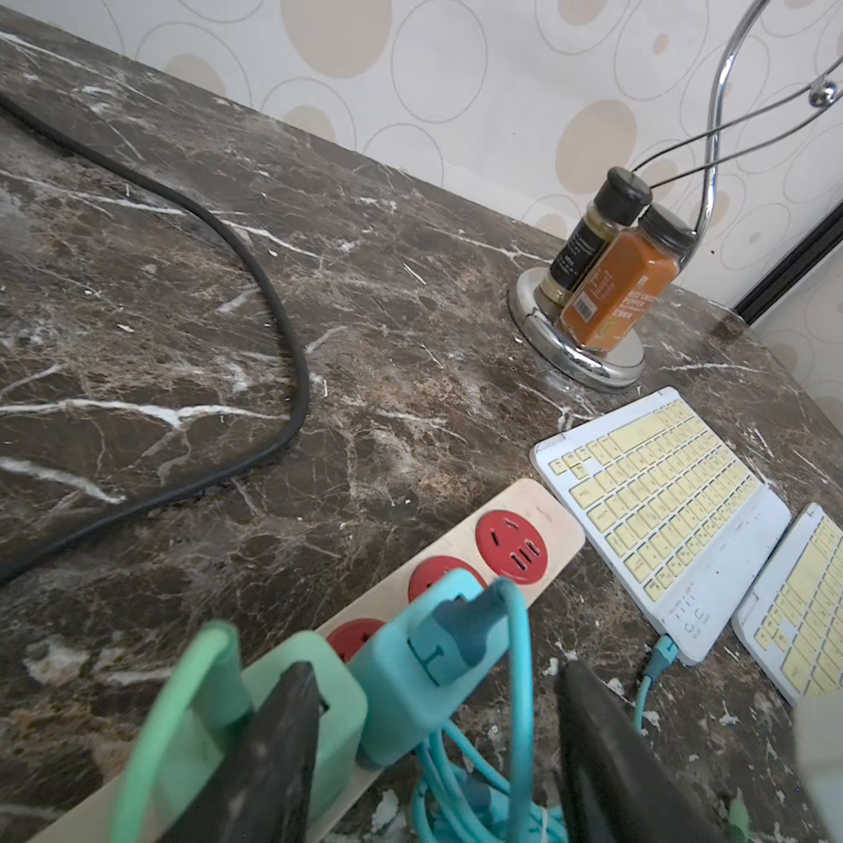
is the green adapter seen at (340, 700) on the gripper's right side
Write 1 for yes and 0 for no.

0

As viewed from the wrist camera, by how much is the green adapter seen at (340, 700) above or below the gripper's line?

1.5 centimeters down

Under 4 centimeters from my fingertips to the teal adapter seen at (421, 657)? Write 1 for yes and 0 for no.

1

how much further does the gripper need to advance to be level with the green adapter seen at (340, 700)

0.7 centimeters

